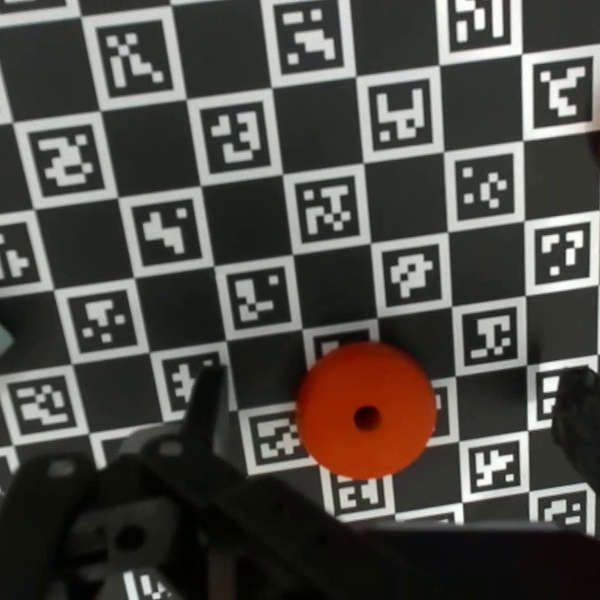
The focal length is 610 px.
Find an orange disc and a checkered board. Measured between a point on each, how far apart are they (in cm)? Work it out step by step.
Orange disc: pixel (366, 394), depth ~ 15.5 cm
Checkered board: pixel (240, 184), depth ~ 14.8 cm
Difference in the image plane ~ 6.1 cm
Depth difference = 15.5 - 14.8 = 0.7 cm
Straight-line distance = sqrt(difference in the image plane**2 + depth difference**2) = sqrt(6.1**2 + 0.7**2) = 6.1 cm
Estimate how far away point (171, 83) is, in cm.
14.1
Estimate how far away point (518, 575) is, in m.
0.09
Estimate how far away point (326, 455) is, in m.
0.16
